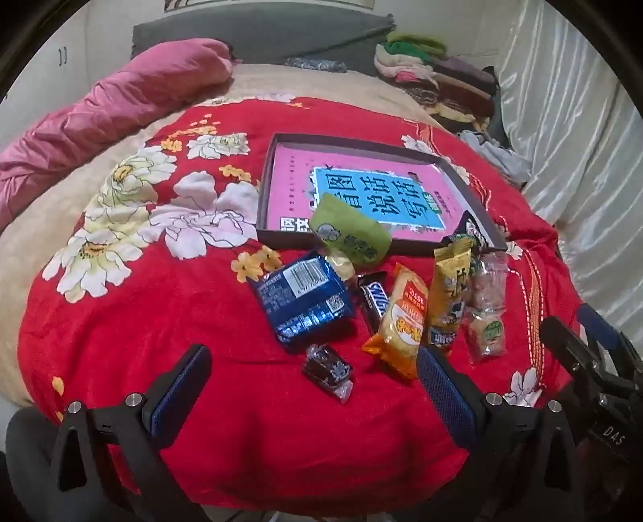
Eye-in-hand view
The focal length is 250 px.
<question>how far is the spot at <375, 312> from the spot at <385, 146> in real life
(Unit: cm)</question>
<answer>The distance separating the spot at <385, 146> and the spot at <375, 312> is roughly 30.6 cm.</answer>
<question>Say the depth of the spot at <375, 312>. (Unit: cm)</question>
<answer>Looking through the camera, the spot at <375, 312> is about 19.8 cm away.</answer>
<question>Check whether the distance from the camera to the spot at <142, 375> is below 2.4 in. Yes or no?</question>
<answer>no</answer>
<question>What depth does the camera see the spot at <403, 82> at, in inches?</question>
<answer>The spot at <403, 82> is at a depth of 48.0 in.</answer>
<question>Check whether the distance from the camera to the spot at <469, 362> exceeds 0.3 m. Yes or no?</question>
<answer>no</answer>
